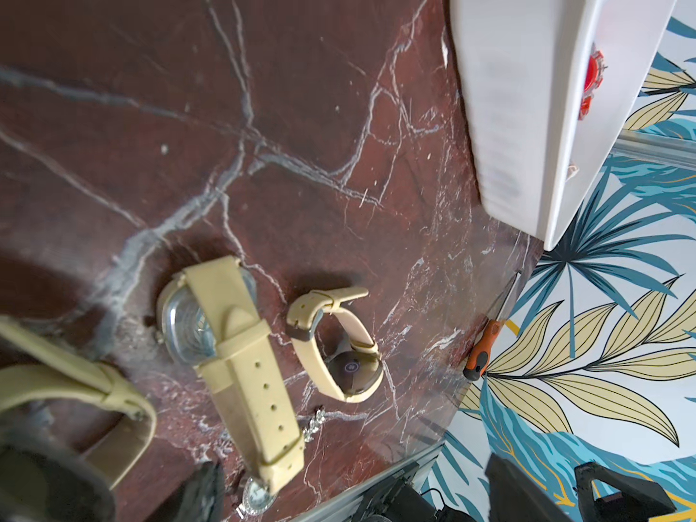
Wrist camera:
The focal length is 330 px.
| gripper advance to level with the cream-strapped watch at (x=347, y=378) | 3.2 inches |
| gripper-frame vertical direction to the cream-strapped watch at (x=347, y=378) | down |
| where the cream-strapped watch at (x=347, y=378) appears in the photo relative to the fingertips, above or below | above |
